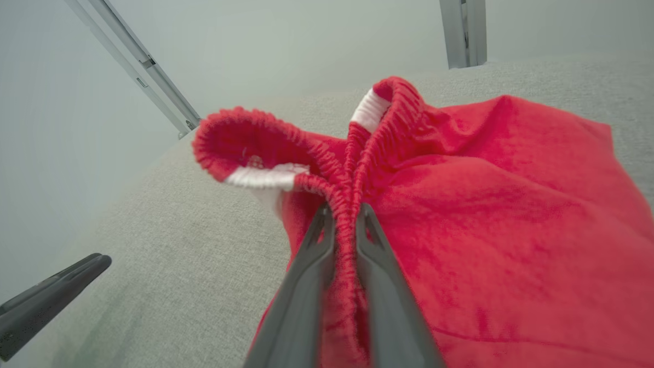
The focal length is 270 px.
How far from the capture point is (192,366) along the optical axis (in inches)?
6.83

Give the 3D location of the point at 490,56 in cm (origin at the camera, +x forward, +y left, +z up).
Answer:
(52.8, -32.8, 25.6)

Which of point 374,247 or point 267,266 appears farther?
point 267,266

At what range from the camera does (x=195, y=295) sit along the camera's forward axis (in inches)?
8.37

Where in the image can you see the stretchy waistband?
[247,134]

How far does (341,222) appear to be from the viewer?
3.84 inches

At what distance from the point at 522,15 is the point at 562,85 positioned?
360mm

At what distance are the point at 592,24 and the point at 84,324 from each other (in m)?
0.810

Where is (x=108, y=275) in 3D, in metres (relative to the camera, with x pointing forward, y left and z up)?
(0.292, 0.237, -0.100)

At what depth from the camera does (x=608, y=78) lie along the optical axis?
19.9cm

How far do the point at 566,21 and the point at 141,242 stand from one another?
719 millimetres

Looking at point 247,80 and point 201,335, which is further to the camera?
point 247,80

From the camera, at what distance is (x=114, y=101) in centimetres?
82.6

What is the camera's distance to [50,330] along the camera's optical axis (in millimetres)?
280

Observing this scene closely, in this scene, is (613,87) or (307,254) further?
(613,87)

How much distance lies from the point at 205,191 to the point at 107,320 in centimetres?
15.1

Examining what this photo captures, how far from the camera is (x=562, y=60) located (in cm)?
24.6

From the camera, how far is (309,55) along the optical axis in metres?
0.692
